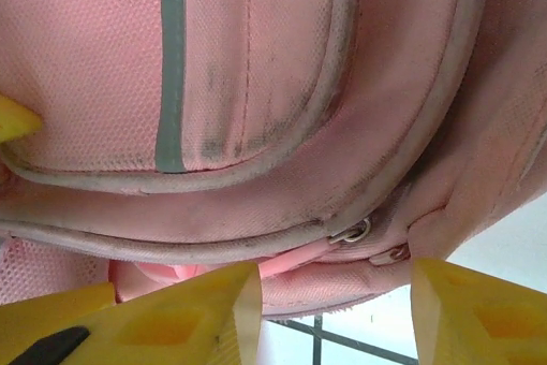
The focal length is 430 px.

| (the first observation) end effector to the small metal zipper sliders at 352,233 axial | 2.3 centimeters |
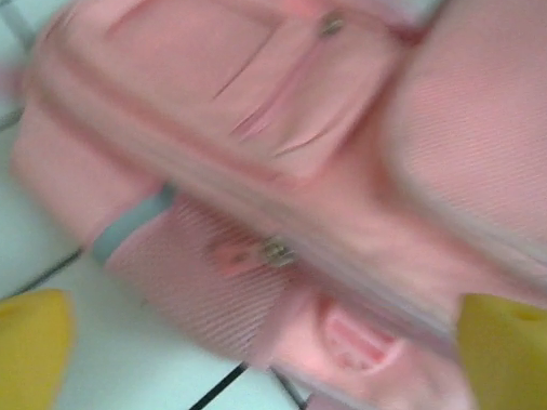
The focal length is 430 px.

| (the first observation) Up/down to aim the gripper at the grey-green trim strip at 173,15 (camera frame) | up |
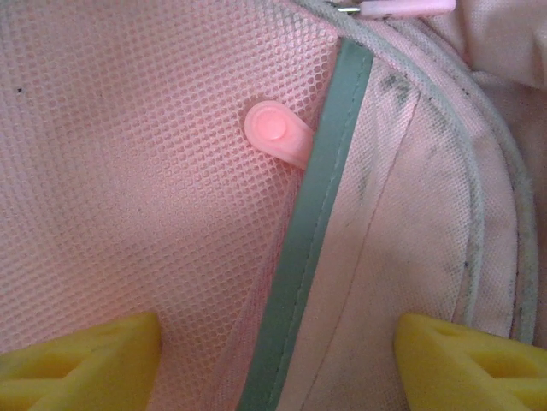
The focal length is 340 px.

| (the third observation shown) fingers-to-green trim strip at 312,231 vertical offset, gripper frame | up: 2.6 centimeters |
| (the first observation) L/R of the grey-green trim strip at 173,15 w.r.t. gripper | left |
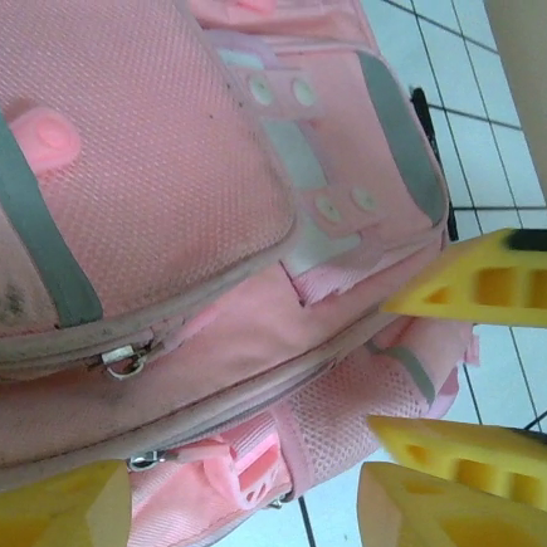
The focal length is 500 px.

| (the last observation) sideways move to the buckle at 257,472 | right: 0.6 centimeters |
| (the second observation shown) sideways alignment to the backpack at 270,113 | right: 0.5 centimeters |
